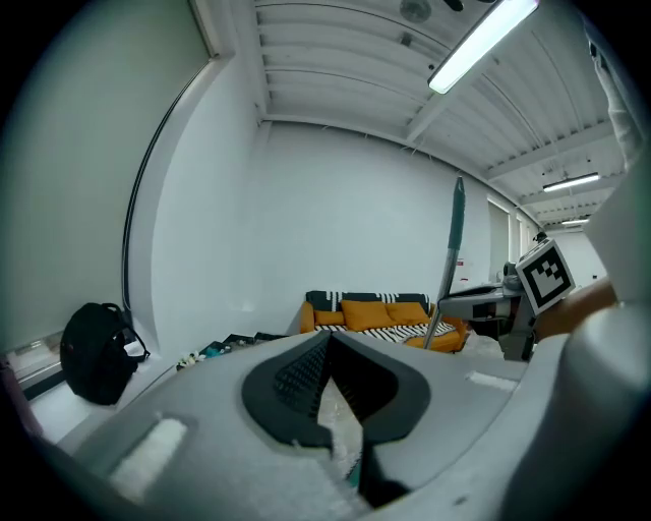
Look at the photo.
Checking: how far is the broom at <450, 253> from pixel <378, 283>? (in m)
It comes to 1.669 m.
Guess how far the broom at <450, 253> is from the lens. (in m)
About 0.203 m from the camera.
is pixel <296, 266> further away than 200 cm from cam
no
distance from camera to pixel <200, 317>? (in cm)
92.7 cm, roughly.
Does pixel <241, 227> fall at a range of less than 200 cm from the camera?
yes
